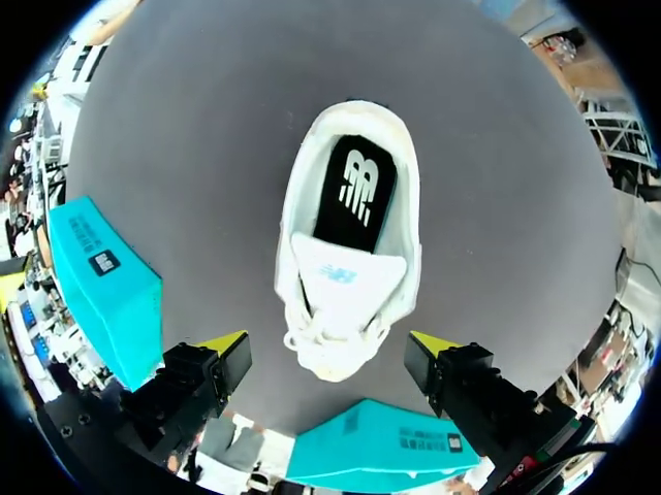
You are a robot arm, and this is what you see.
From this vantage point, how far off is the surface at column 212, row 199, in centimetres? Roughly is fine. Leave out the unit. 23
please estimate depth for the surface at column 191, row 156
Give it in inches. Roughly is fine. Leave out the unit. 9
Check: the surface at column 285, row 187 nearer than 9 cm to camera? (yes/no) No
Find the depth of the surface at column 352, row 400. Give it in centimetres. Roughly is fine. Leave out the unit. 33
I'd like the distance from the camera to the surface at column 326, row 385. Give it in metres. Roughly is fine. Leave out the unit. 0.32
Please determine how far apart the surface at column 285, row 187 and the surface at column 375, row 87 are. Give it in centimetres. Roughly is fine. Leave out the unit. 14
